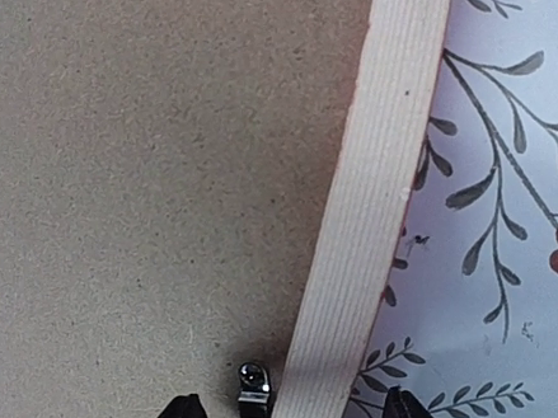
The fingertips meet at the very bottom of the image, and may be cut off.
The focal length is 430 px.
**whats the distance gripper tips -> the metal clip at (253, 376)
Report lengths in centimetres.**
2

